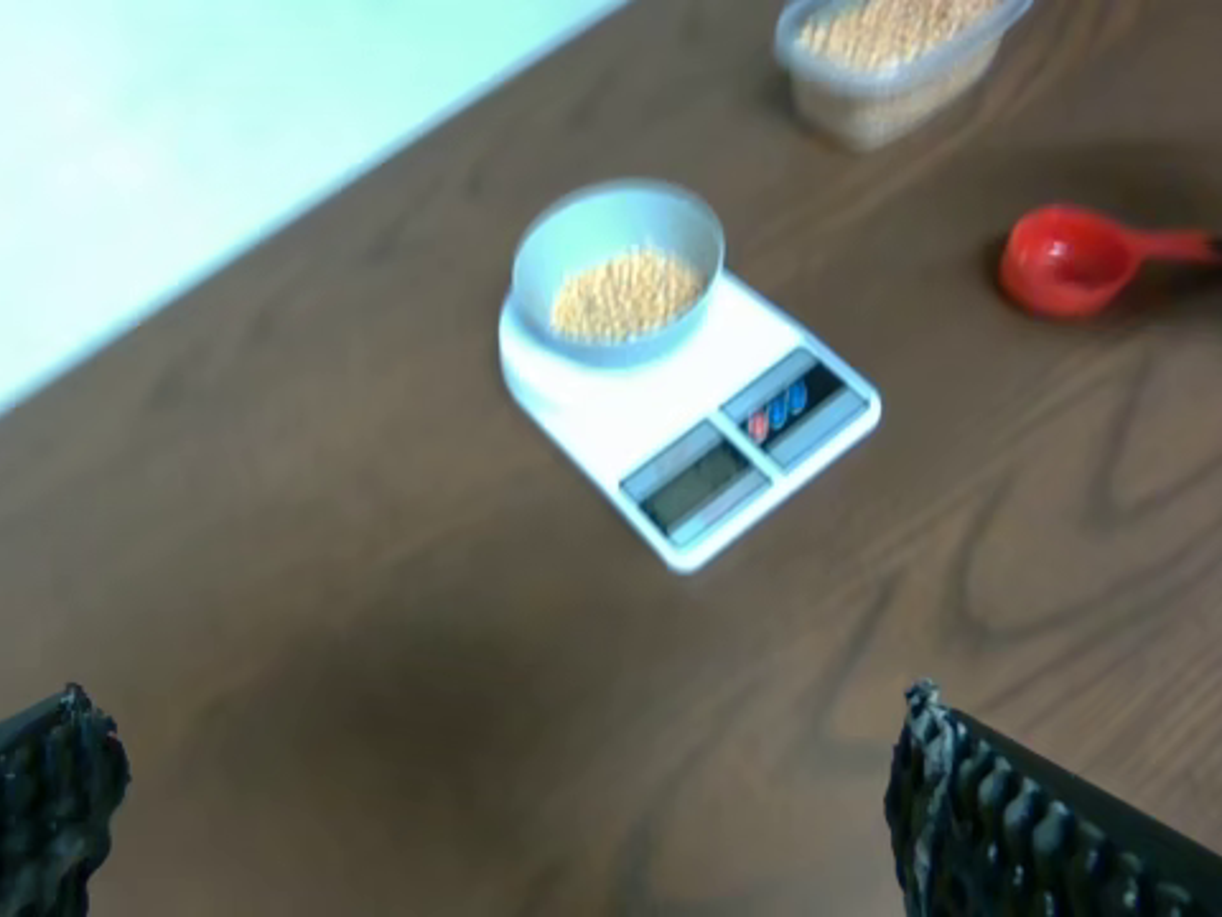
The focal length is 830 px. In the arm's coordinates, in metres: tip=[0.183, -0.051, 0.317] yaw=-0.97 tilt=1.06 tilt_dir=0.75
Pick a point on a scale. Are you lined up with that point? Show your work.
Scale: at (754, 424)
Where the gripper would land, going straight down: below the image
Offset right in the image ~ 0.064 m
Offset up in the image ~ 0.251 m
Image right, in the arm's axes = (cos(yaw), sin(yaw)) = (cos(-0.97), sin(-0.97)) = (0.565, -0.825)
Image up, in the arm's axes = (-sin(yaw), cos(yaw)) = (0.825, 0.565)
Move = offset right * image right + offset up * image up = 0.064 * (0.565, -0.825) + 0.251 * (0.825, 0.565) = (0.243, 0.089) m
New position = tip + move = (0.183, -0.051) + (0.243, 0.089) = (0.426, 0.038) m
Length of the move = sqrt(0.243**2 + 0.089**2) = 0.259 m
Lined up (within 0.02 m)? 0.259 >= 0.02, so no
